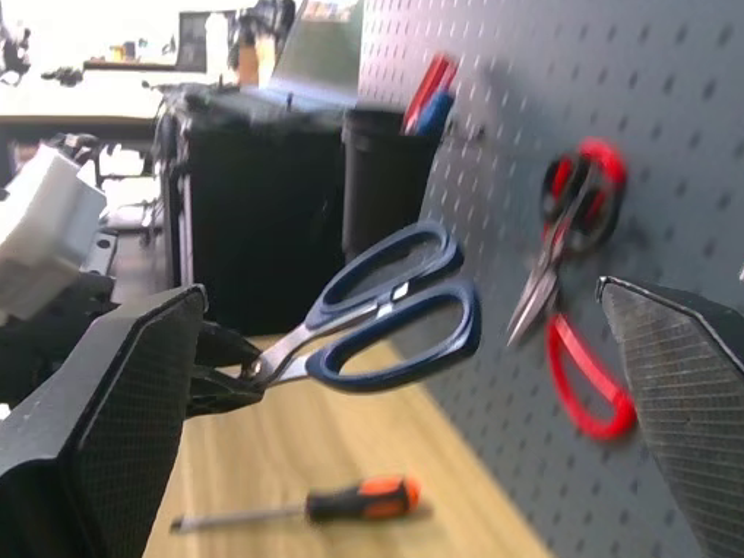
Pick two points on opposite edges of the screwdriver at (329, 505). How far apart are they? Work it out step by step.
Physical span: about 18.3 cm
Edges: (170, 528), (419, 493)
Apparent span = sqrt((419 - 170)^2 + (528 - 493)^2) = 251 px
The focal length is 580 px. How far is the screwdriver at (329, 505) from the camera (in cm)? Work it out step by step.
Distance from the camera = focal length * physical span / apparent span = 580 * 18.3 / 251 = 42.3 cm
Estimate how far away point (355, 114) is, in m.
0.487
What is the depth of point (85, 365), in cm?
7.3
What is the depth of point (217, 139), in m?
0.842
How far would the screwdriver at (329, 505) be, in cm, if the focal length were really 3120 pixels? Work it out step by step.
Distance from the camera = focal length * physical span / apparent span = 3120 * 18.3 / 251 = 227.5 cm
